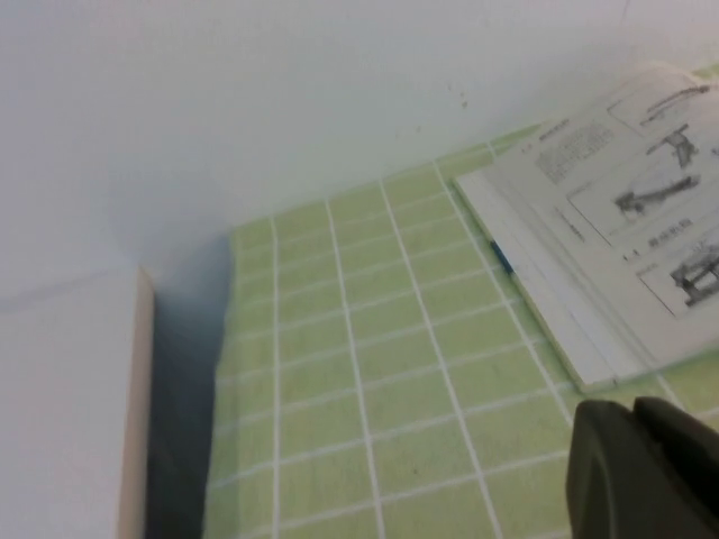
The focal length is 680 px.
sensor-to-spot at <182, 300> distance: 64.8 cm.
more distant: the spot at <526, 27> or the spot at <469, 498>: The spot at <526, 27>.
which farther the spot at <331, 38> or the spot at <76, 266>: The spot at <76, 266>.
depth at the spot at <355, 359>: 42.7 cm.
